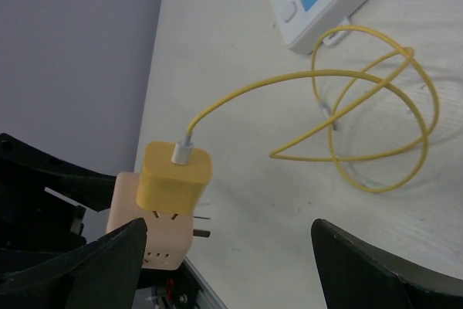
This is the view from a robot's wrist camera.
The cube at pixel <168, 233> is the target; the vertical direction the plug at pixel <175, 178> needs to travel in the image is down.
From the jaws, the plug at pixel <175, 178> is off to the left as seen in the photo.
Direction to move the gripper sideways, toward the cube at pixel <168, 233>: left.
